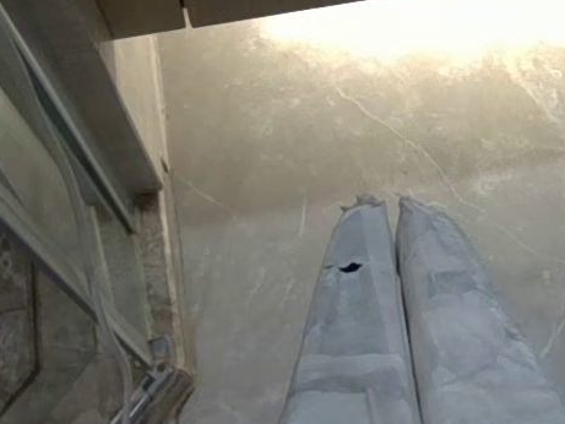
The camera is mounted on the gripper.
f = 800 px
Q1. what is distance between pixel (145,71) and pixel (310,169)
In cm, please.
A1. The distance is about 18.5 centimetres.

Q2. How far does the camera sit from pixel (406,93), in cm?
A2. Maybe 83.7 centimetres.

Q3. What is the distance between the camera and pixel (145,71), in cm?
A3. About 76.9 centimetres from the camera.

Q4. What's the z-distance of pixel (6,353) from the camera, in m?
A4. That's 0.708 metres.

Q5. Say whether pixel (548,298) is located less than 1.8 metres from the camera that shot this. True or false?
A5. True.

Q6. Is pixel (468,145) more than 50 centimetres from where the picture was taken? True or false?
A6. True.

